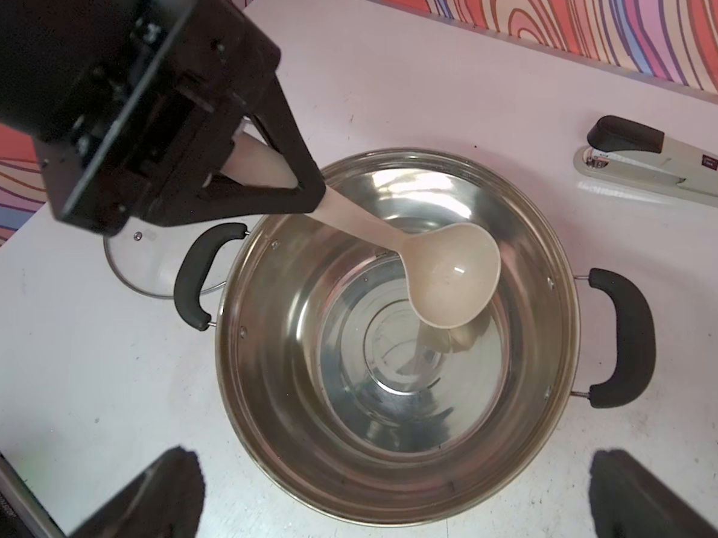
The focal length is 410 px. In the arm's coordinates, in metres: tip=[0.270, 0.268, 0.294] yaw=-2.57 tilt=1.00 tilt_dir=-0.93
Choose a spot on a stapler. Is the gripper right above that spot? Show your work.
Stapler: pixel (657, 164)
Where the gripper would land: (436, 489)
Error right in the image ≈ 0.232 m
Error up in the image ≈ 0.269 m
Image right, in the arm's axes = (cos(yaw), sin(yaw)) = (cos(-2.57), sin(-2.57)) = (-0.841, -0.541)
Image up, in the arm's axes = (-sin(yaw), cos(yaw)) = (0.541, -0.841)
Move = error right × image right + error up × image up = 0.232 × (-0.841, -0.541) + 0.269 × (0.541, -0.841) = (-0.050, -0.352) m
Target = tip + move = (0.270, 0.268) + (-0.050, -0.352) = (0.220, -0.084) m
Distance to move = √((-0.050)² + (-0.352)²) = 0.356 m
Lined up (within 0.02 m)? 0.356 ≥ 0.02, so no
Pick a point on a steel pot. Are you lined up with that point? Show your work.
Steel pot: pixel (394, 514)
Where the gripper would land: (436, 489)
Error right in the image ≈ -0.026 m
Error up in the image ≈ -0.012 m
Image right, in the arm's axes = (cos(yaw), sin(yaw)) = (cos(-2.57), sin(-2.57)) = (-0.841, -0.541)
Image up, in the arm's axes = (-sin(yaw), cos(yaw)) = (0.541, -0.841)
Move = error right × image right + error up × image up = -0.026 × (-0.841, -0.541) + (-0.012) × (0.541, -0.841) = (0.015, 0.024) m
Target = tip + move = (0.270, 0.268) + (0.015, 0.024) = (0.285, 0.292) m
Distance to move = √(0.015² + 0.024²) = 0.028 m
Lined up (within 0.02 m)? 0.028 ≥ 0.02, so no
